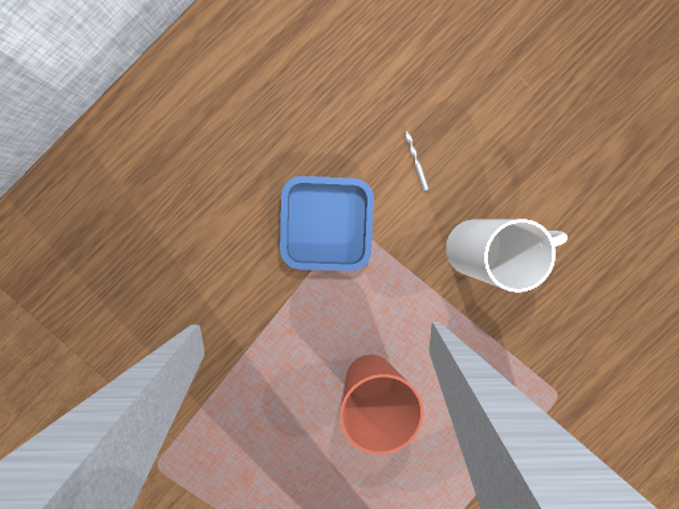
What depth does the camera see the mug near column 508, row 252 at? Round it. Say it as you would aloud.
Answer:
Forty-one centimetres.
What distance separates the spot at pixel column 292, row 484 from the camera? Round it. Say it as you would aloud.
Answer:
Forty-four centimetres.
Give me the range from the camera to the cup near column 379, row 407. Round it. Say it as you would aloud.
Answer:
Forty-two centimetres.
Could you work out the distance between the mug near column 508, row 252 and the cup near column 379, row 407? Round it. Say it as you would aloud.
Answer:
Twenty-four centimetres.
In three-dimensional space, how far apart are the spot at pixel column 175, row 406 and the tray near column 326, row 223? Round it. Say it as you would aloud.
Answer:
Thirty centimetres.
Find the distance between the spot at pixel column 292, row 484 and the spot at pixel column 425, row 320. Round it. Say it as you would aloud.
Answer:
Twenty-seven centimetres.
